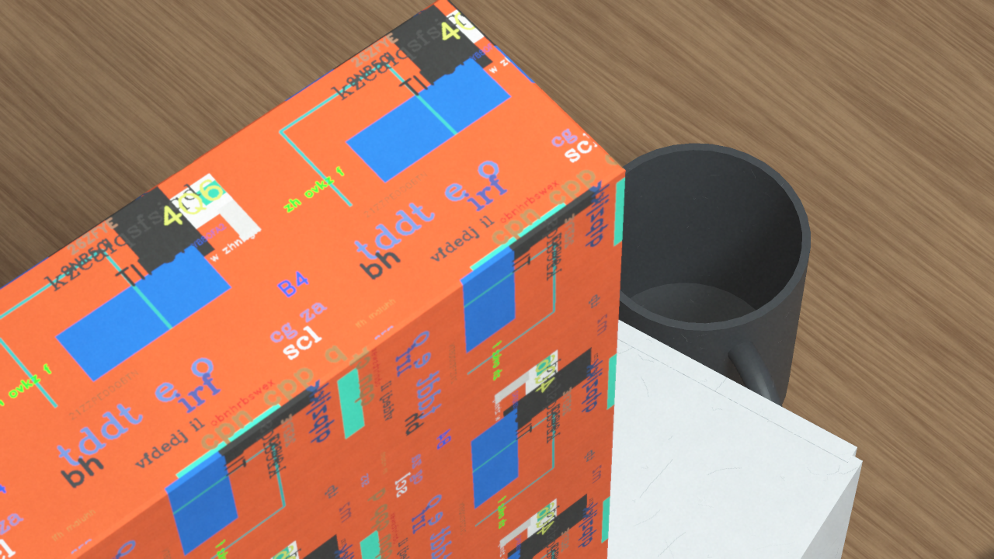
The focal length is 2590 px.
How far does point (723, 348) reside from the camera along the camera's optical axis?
896 mm

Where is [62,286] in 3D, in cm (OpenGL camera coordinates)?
(-7.8, -0.1, -46.5)

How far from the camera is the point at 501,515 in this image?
1.818ft

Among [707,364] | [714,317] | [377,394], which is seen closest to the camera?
[377,394]

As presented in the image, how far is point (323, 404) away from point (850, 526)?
0.519 m

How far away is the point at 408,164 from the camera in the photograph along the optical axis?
478mm

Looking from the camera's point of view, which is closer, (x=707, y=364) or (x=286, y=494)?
(x=286, y=494)

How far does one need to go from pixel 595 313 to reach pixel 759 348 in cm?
40.0

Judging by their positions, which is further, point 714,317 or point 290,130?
point 714,317

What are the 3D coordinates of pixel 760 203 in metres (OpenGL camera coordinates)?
(0.095, 0.027, -0.936)

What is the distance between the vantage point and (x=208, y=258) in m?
0.468

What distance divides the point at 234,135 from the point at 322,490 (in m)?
0.068

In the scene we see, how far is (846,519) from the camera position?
79.5 centimetres

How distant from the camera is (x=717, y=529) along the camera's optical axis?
0.758m

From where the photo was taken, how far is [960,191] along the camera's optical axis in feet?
3.365

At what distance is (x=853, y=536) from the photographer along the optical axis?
94.7cm

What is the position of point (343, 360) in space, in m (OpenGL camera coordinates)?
(-0.027, -0.014, -0.456)

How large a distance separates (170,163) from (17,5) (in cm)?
10.6

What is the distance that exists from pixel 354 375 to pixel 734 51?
2.050 ft

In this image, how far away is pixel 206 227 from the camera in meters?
0.472

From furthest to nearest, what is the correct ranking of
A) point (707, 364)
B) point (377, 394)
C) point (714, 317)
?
point (714, 317)
point (707, 364)
point (377, 394)

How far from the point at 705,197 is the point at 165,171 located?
8.95 inches

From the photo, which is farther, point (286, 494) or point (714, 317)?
point (714, 317)
